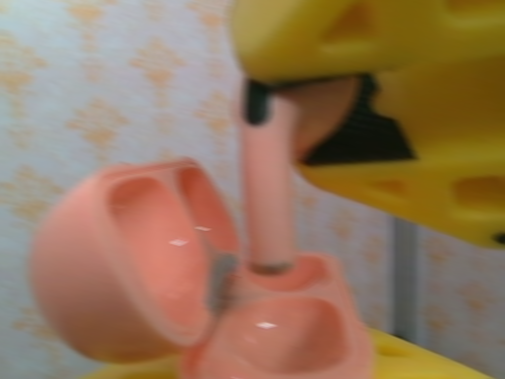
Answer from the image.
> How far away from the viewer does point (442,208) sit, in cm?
6.8cm
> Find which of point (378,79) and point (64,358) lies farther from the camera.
point (64,358)
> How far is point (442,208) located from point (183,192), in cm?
4.6cm
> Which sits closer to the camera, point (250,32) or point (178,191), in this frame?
point (250,32)
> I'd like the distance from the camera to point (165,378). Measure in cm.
7.4cm
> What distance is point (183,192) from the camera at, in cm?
8.7cm
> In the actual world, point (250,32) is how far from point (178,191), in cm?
3.5cm
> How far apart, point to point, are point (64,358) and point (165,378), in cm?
47.8cm
